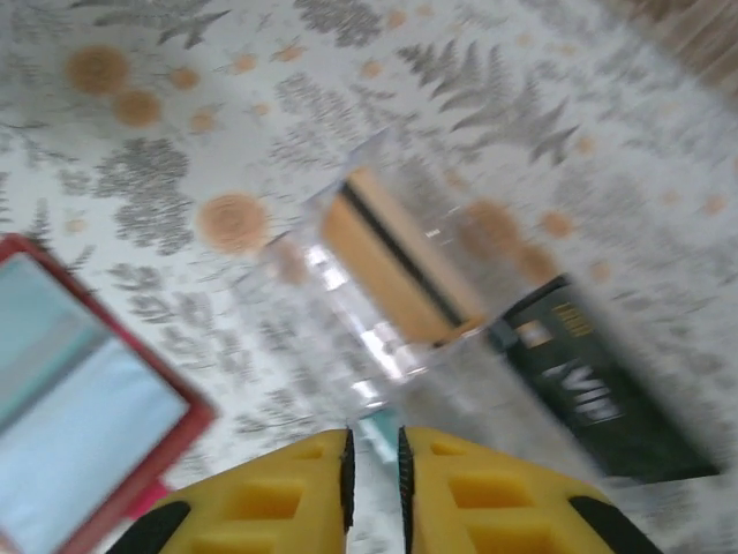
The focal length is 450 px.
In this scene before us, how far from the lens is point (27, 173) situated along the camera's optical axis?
276 millimetres

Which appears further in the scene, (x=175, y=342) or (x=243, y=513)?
(x=175, y=342)

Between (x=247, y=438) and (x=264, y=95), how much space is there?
232 millimetres

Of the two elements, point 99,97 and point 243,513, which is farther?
point 99,97

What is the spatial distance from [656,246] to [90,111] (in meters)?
0.42

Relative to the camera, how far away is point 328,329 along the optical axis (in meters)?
0.28

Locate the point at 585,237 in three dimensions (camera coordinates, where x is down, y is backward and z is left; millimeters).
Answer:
(-29, -332, -158)

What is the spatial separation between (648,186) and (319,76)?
273mm

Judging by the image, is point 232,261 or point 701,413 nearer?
point 232,261

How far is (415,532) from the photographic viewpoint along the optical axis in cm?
6.9

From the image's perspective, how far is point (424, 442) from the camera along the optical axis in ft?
0.27

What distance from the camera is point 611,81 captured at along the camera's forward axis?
0.39 m

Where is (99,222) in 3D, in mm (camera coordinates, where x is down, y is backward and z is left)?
(-33, -274, 167)

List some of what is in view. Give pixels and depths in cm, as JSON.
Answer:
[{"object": "tan-gold card", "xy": [392, 259], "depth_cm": 21.2}, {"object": "teal card", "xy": [378, 433], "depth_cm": 22.9}, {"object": "black card", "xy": [594, 387], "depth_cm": 18.9}]

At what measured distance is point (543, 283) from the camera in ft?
1.03

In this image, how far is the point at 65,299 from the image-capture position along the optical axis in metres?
0.25

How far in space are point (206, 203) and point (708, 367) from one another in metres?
0.36

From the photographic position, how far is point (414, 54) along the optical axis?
357 millimetres
